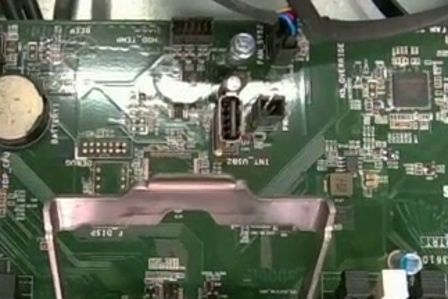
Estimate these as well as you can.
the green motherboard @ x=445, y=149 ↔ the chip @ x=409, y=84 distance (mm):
23
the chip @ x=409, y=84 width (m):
0.012
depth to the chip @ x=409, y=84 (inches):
6.7
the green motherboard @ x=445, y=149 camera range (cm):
16.7
